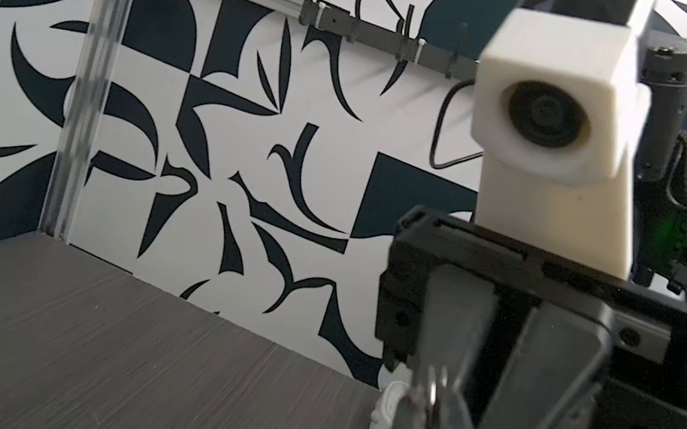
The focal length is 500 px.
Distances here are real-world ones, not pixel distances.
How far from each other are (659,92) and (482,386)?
0.121 metres

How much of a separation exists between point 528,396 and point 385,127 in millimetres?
655

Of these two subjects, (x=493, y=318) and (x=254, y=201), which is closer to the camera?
(x=493, y=318)

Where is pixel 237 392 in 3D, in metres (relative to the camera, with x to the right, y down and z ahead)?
(-0.120, 0.195, 0.677)

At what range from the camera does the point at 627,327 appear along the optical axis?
0.460ft

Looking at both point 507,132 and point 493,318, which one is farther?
point 493,318

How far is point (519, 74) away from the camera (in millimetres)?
100

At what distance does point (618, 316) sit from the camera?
142 millimetres

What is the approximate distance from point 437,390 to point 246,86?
76.7 centimetres

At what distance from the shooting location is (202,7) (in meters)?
0.809

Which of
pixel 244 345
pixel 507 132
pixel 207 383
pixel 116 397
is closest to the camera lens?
pixel 507 132

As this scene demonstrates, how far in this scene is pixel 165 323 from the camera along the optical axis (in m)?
0.768

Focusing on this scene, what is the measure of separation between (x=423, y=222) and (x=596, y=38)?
0.290ft

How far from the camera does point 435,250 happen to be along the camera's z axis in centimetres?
15.9

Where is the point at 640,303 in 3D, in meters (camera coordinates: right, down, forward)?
(0.088, 0.024, 0.141)

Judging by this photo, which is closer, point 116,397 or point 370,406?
point 116,397

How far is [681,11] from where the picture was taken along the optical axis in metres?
0.596

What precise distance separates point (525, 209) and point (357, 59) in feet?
2.093

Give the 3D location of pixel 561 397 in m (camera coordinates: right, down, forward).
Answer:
(0.053, 0.041, 0.121)

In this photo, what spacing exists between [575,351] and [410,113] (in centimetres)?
63.8

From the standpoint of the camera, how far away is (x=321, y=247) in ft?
2.700

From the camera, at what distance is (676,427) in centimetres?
13.4

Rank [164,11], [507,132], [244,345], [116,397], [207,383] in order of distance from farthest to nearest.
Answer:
[164,11] > [244,345] > [207,383] > [116,397] > [507,132]
